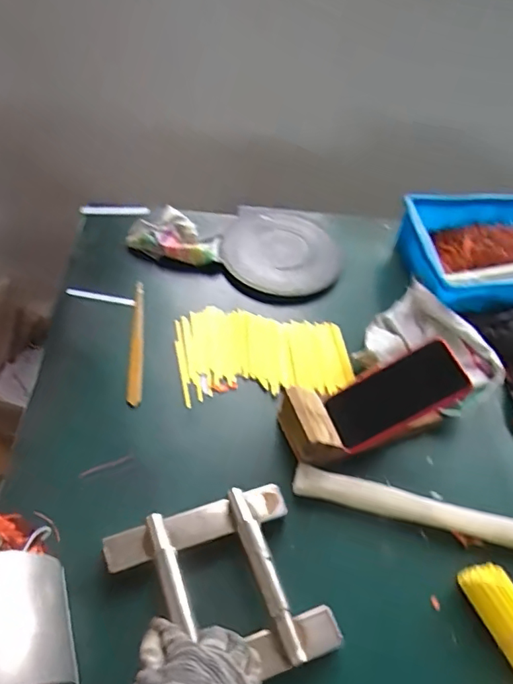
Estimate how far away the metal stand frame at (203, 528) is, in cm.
52.1
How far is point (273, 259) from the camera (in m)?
0.82
